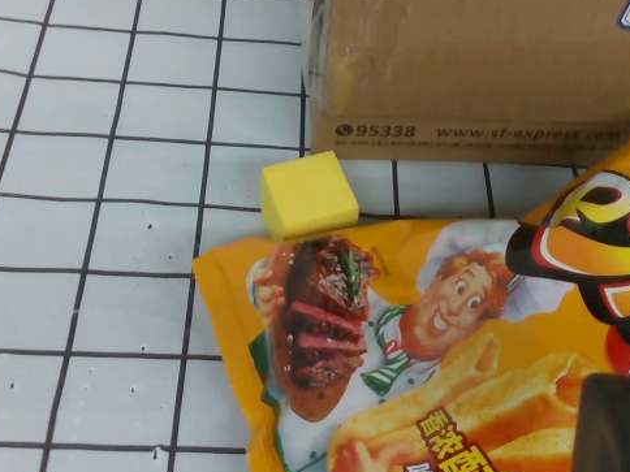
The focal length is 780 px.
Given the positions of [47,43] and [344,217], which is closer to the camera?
[344,217]

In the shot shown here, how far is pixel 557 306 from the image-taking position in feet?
0.876

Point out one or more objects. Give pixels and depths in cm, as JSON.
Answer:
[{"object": "orange bag", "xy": [441, 338], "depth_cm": 28.0}]

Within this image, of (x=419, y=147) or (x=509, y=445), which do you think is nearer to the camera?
(x=509, y=445)

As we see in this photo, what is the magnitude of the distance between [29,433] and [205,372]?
0.073m

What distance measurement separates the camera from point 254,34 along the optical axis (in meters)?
0.470

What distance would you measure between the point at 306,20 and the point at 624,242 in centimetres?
19.6

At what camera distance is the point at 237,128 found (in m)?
0.426

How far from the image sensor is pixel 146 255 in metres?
0.375

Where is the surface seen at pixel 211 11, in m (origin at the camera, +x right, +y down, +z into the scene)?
(-0.063, -0.137, 0.480)

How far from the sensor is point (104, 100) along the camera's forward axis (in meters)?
0.430

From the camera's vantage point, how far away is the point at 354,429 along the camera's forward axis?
0.873 feet

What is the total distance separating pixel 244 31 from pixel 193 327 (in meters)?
0.201

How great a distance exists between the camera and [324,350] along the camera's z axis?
11.34 inches

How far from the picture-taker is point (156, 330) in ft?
1.157

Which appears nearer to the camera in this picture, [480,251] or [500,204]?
[480,251]

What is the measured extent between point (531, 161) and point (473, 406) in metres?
0.201

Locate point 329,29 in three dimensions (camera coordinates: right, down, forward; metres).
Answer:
(0.006, -0.088, 0.332)
